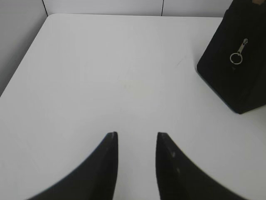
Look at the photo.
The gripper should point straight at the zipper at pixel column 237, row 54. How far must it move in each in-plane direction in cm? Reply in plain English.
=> That's 20.3cm right and 0.0cm up.
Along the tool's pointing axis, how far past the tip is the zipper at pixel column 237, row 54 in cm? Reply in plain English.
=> Close to 31.0cm.
